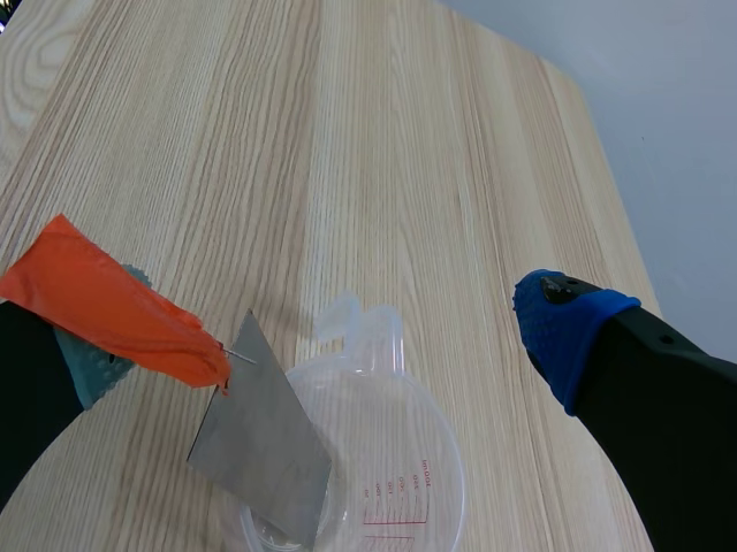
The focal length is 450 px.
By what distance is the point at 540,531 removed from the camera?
28.4cm

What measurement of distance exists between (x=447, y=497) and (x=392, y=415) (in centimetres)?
3.9

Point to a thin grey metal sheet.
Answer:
[259,443]

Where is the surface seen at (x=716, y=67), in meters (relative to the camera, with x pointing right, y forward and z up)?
(0.431, 0.562, 0.261)

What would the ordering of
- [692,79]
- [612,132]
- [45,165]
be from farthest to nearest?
[612,132] > [692,79] > [45,165]

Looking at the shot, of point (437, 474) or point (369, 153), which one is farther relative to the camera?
point (369, 153)

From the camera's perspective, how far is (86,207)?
252mm

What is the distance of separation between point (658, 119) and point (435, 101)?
1.257 feet

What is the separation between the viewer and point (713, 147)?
0.62m

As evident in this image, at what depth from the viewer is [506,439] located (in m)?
0.30

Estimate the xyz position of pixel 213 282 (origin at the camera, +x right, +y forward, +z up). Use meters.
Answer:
(-0.095, 0.265, -0.005)

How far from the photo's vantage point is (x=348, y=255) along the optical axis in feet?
1.04

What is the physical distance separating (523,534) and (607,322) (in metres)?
0.26

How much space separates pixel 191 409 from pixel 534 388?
9.47 inches

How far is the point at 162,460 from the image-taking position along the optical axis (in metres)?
0.21

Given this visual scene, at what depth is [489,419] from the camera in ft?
1.01

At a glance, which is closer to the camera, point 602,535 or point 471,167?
point 602,535

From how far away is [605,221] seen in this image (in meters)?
0.50
